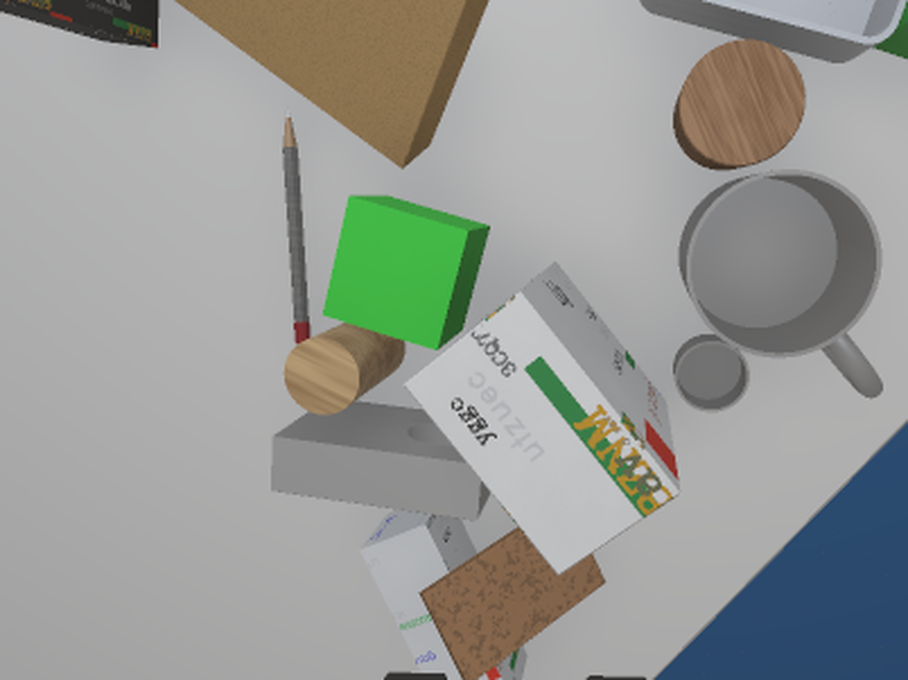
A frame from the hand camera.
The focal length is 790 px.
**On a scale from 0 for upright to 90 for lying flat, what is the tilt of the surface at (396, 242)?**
90°

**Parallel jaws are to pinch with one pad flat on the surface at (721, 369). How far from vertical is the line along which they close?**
0°

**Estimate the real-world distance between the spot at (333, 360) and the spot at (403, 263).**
2.1 inches

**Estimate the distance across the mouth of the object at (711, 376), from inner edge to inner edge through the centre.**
1.3 inches

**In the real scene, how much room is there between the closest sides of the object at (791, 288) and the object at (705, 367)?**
0.2 inches

